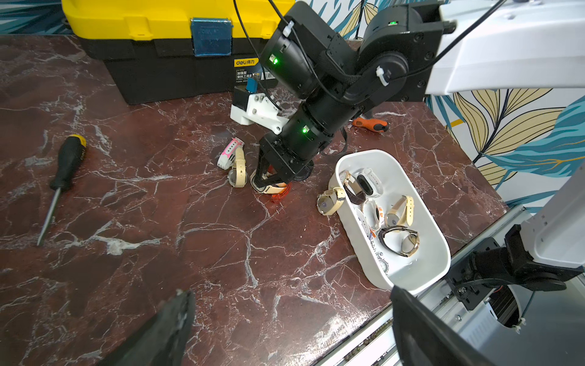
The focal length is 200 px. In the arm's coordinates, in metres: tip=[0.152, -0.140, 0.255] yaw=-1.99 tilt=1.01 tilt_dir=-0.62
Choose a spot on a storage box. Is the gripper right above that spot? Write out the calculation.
Storage box: pixel (423, 265)
Spot straight below the gripper: (241, 301)
Gap right in the image ≈ 0.334 m
Gap up in the image ≈ 0.055 m
Image right, in the arm's axes = (cos(yaw), sin(yaw)) = (cos(-1.99), sin(-1.99)) = (-0.407, -0.913)
Image up, in the arm's axes = (-sin(yaw), cos(yaw)) = (0.913, -0.407)
Move = gap right × image right + gap up × image up = 0.334 × (-0.407, -0.913) + 0.055 × (0.913, -0.407) = (-0.086, -0.327) m
New position = tip + move = (0.152, -0.140) + (-0.086, -0.327) = (0.066, -0.467) m
Length of the move = √((-0.086)² + (-0.327)²) = 0.338 m
Lined up (within 0.02 m)? 0.338 ≥ 0.02, so no
